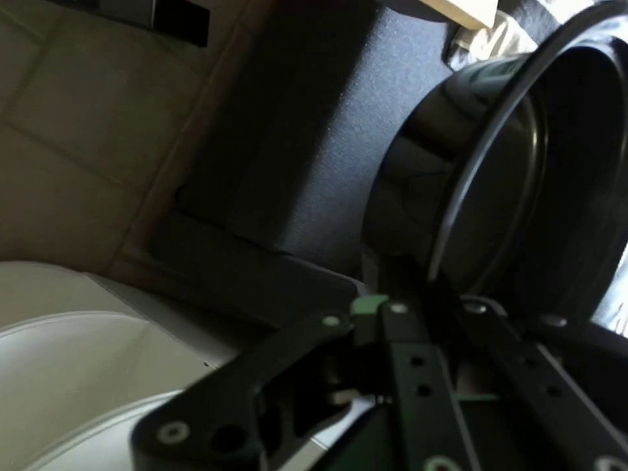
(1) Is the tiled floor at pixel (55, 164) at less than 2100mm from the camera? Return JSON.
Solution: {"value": true}
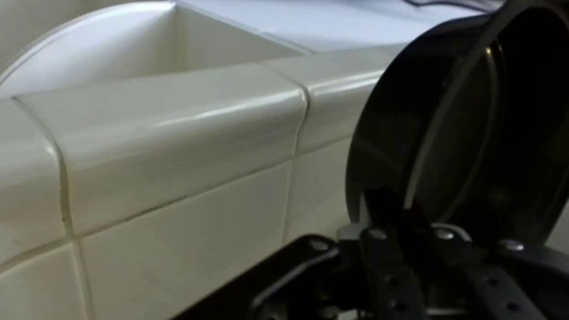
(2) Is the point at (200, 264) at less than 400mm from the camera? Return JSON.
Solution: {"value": true}
